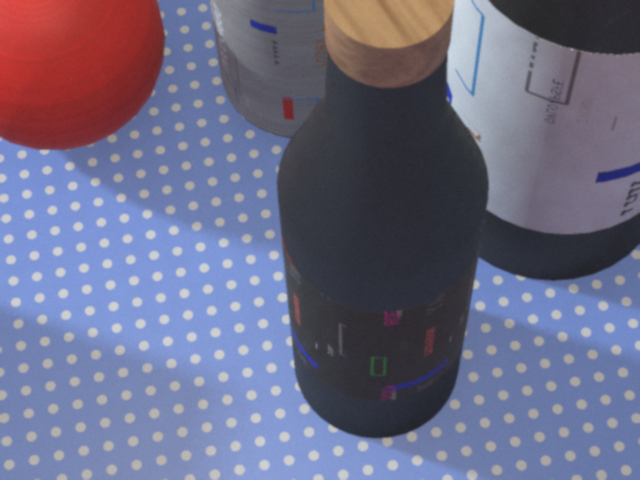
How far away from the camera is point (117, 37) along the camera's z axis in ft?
1.79

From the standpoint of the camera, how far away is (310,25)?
52.3 centimetres

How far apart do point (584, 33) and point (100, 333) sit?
0.748 feet

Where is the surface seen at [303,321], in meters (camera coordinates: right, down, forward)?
(-0.005, 0.025, 0.479)

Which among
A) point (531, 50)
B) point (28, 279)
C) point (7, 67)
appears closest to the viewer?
point (531, 50)

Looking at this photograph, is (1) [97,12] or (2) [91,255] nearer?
(1) [97,12]

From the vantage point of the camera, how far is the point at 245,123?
0.60m

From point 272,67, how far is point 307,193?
145 mm

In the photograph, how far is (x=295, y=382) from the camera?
21.85 inches

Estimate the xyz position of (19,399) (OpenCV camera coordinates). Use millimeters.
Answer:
(-108, 58, 554)

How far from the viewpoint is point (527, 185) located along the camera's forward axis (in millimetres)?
509

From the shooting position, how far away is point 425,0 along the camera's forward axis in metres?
0.35

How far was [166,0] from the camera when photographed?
0.63 metres

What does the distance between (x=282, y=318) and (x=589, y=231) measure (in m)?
0.12

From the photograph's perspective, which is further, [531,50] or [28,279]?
[28,279]

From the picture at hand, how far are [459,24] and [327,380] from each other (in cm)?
12.5

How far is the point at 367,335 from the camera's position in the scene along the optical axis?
18.05 inches
